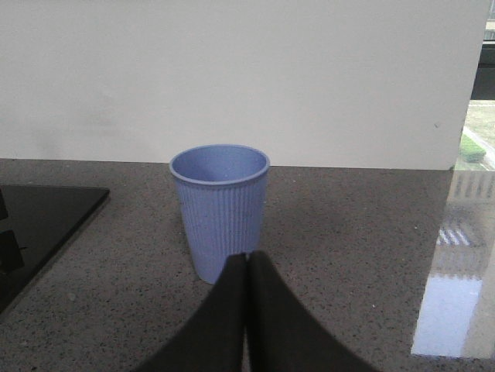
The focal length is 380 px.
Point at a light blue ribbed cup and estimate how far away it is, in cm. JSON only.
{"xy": [224, 205], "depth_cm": 28.1}
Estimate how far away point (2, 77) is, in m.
0.55
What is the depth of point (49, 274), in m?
0.35
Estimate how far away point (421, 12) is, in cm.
45.3
